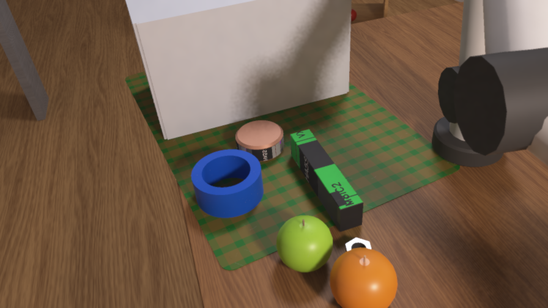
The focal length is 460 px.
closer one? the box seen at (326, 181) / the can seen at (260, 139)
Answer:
The box
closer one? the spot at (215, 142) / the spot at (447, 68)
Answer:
The spot at (447, 68)
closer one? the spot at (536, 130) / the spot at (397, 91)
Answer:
The spot at (536, 130)
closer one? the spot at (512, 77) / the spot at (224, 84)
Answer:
The spot at (512, 77)
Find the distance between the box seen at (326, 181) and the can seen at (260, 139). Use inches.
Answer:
6.5 in
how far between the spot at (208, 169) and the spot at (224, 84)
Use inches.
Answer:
7.4 in
